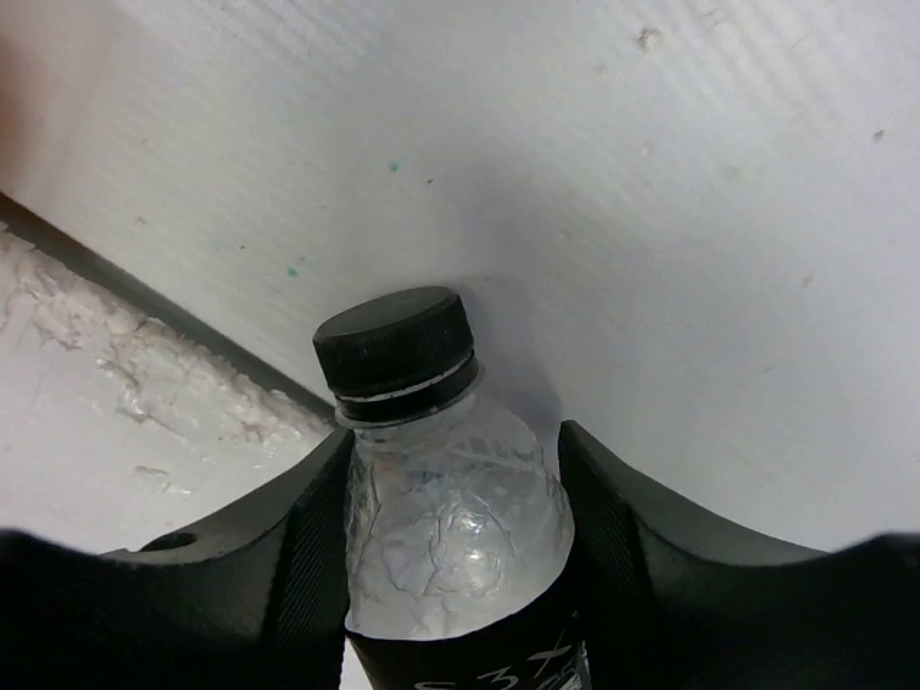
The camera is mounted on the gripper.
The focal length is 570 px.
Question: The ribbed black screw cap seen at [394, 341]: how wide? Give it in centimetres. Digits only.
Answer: 3.1

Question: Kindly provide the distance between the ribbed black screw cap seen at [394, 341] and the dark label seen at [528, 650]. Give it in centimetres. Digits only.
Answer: 6.4

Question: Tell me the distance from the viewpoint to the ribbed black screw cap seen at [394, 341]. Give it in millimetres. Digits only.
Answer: 108

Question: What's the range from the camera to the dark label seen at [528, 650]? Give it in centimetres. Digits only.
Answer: 10.8

